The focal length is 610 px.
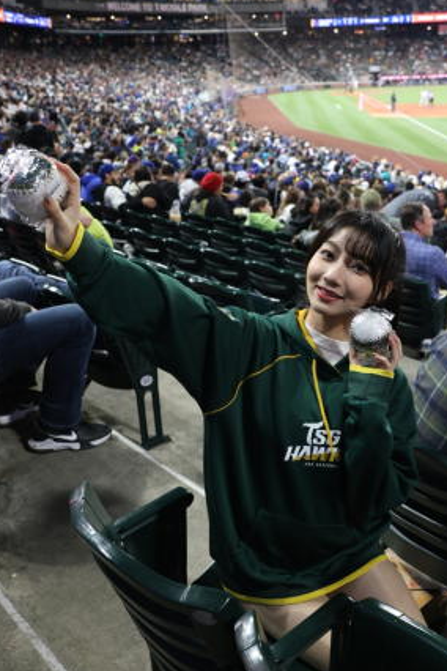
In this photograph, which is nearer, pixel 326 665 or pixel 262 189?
pixel 326 665

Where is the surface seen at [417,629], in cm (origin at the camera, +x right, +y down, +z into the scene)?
(47, 71, 146)

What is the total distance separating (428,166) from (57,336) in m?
22.4

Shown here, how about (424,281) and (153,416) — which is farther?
(424,281)

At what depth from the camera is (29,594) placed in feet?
9.78

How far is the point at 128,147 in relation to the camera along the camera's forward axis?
783 inches

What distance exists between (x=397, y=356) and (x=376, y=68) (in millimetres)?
64884

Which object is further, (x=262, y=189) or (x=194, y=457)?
(x=262, y=189)

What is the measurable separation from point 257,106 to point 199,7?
26.5 m

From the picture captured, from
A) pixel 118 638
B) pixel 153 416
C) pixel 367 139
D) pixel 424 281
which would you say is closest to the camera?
pixel 118 638

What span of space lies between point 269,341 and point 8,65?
2119 inches

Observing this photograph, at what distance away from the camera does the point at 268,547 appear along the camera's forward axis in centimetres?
206

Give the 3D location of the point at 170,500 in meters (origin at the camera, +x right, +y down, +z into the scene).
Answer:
(-0.18, 0.57, 2.15)

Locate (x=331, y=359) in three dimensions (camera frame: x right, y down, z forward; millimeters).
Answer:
(379, 85, 2126)

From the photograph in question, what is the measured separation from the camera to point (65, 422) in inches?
162

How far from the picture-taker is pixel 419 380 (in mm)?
2895

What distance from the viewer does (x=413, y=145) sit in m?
27.0

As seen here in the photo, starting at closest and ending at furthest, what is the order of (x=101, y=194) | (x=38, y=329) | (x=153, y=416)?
(x=38, y=329)
(x=153, y=416)
(x=101, y=194)

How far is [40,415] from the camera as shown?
13.8 ft

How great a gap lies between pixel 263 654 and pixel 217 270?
18.2 feet

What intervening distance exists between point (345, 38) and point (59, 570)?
257 feet

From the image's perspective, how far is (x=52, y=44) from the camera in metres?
61.9

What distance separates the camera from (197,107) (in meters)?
44.4
